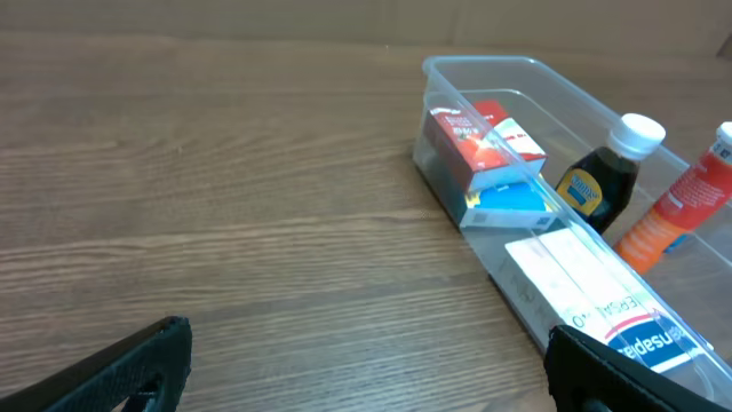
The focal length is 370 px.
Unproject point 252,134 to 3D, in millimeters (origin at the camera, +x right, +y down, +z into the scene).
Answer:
(-117, -74, 375)

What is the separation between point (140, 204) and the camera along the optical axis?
0.292m

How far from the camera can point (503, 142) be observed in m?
0.270

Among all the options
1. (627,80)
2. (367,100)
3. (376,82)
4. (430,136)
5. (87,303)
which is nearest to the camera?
(87,303)

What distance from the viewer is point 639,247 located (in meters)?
0.265

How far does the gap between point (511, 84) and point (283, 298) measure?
0.291 meters

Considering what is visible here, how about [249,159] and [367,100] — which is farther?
[367,100]

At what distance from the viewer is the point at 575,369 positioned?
82 millimetres

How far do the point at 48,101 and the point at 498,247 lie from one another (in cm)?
44.7

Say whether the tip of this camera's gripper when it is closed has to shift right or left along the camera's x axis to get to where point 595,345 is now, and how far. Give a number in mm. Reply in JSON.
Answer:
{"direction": "right", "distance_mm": 50}

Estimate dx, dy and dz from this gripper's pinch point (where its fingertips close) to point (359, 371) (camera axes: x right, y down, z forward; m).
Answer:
(-0.004, 0.066, 0.129)

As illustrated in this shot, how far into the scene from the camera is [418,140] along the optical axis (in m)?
0.368

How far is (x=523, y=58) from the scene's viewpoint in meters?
0.353

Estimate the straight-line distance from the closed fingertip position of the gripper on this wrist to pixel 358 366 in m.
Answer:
0.146

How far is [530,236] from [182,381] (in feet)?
0.809

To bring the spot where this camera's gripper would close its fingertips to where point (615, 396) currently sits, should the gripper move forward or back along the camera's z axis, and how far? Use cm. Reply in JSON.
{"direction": "back", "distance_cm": 2.6}

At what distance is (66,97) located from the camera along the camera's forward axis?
1.231 feet

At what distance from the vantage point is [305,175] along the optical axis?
0.343 metres

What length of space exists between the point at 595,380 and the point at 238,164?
32.2cm

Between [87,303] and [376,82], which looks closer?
[87,303]

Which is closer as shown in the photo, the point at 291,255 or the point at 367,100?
the point at 291,255

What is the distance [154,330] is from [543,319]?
0.766 ft

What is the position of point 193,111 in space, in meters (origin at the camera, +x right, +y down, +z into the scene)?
(-0.183, -0.101, 0.390)

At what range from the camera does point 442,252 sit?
302mm

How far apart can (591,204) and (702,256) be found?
0.104 meters

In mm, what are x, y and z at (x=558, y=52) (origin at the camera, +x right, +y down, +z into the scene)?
(358, -291, 691)

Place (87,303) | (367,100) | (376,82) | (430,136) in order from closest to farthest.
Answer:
(87,303) → (430,136) → (367,100) → (376,82)
